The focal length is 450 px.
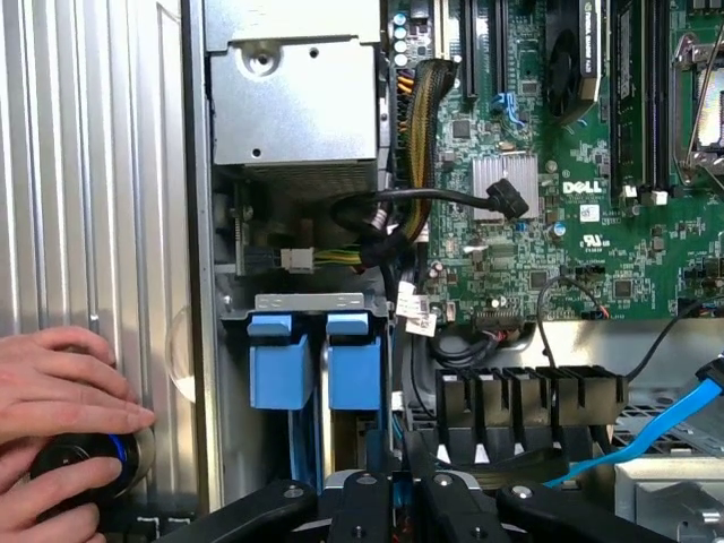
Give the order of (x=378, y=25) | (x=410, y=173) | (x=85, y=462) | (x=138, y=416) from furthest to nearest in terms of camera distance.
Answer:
(x=138, y=416) > (x=85, y=462) > (x=410, y=173) > (x=378, y=25)

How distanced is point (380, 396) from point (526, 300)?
0.174 metres

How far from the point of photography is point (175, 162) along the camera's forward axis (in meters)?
0.350

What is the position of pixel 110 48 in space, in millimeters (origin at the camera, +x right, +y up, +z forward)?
(-198, 181, 348)

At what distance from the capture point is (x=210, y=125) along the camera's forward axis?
0.575 ft

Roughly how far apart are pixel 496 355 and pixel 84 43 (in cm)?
40.1

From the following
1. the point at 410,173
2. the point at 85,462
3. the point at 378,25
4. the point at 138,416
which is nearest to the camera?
the point at 378,25

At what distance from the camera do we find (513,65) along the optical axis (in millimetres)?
310

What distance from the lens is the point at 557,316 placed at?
316 millimetres

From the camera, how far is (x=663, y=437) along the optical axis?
26.1 cm

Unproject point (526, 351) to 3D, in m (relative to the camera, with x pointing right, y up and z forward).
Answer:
(0.123, -0.056, 0.331)

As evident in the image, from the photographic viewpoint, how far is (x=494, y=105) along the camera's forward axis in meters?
0.305

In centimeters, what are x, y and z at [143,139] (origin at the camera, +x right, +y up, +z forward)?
(-17.3, 10.9, 35.0)

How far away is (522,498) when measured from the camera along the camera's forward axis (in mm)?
98

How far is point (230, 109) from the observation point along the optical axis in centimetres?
17.1

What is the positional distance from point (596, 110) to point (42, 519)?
0.452 metres

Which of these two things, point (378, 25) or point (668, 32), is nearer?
point (378, 25)

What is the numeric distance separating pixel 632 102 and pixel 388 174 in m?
0.166

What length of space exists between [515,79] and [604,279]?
15.5 centimetres

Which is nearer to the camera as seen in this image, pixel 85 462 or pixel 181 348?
pixel 85 462

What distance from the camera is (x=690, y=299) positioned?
30.5cm

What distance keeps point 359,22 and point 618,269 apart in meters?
0.251

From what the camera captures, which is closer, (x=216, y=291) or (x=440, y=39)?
(x=216, y=291)
